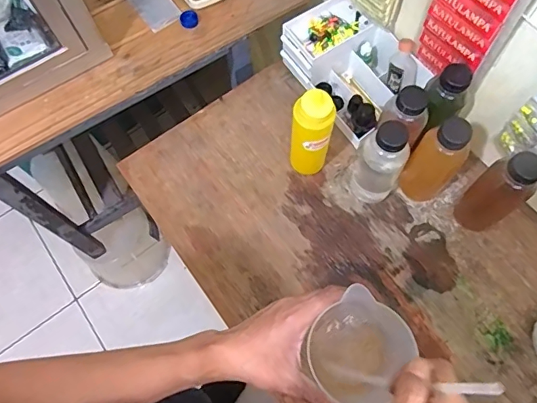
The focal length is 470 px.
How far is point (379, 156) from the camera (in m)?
0.674
